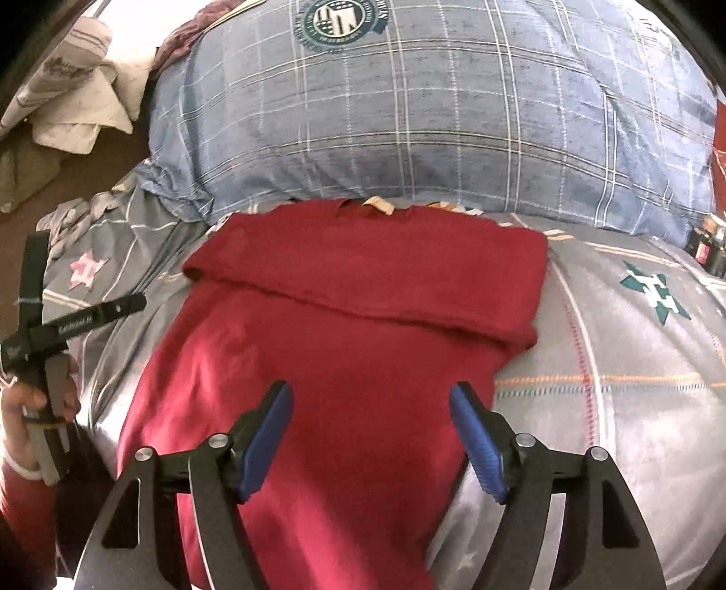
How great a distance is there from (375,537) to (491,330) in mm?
147

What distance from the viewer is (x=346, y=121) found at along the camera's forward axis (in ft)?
1.14

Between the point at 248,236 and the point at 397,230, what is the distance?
185mm

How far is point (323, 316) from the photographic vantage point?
22.8cm

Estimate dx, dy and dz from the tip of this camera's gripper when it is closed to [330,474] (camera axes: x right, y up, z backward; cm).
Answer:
(-2.2, -6.3, -1.3)

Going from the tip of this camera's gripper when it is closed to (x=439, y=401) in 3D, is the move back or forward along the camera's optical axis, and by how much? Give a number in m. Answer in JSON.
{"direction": "forward", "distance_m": 0.029}

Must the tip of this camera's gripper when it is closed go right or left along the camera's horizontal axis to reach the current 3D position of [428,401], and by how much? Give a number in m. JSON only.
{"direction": "right", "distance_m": 0.037}

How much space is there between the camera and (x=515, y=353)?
0.571 ft

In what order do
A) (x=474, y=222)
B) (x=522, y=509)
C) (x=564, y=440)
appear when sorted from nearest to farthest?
(x=522, y=509) < (x=564, y=440) < (x=474, y=222)

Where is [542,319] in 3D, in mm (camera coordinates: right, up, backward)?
(145, -10, -196)

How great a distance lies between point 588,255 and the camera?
0.772 feet

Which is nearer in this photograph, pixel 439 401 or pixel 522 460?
pixel 522 460

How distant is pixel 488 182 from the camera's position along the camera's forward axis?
337 millimetres

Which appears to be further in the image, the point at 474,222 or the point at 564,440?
the point at 474,222

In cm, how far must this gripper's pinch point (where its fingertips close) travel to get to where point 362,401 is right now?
4.8

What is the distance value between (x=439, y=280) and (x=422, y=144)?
0.24 metres

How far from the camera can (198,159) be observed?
0.43 metres

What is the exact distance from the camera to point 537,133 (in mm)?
271

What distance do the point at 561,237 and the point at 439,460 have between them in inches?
11.44

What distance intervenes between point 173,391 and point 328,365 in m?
0.17

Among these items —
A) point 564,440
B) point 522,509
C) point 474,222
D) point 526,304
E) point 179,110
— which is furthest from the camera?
point 179,110

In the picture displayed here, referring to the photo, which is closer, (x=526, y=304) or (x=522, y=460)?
(x=522, y=460)

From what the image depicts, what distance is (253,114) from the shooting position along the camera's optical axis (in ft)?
1.21

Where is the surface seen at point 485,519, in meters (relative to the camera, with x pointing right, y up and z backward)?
(0.070, -0.126, -0.118)

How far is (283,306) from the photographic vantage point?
24.3 cm

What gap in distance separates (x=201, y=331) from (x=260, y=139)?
1.124ft

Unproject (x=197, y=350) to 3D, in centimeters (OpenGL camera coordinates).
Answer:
(-16.3, -4.1, -23.0)
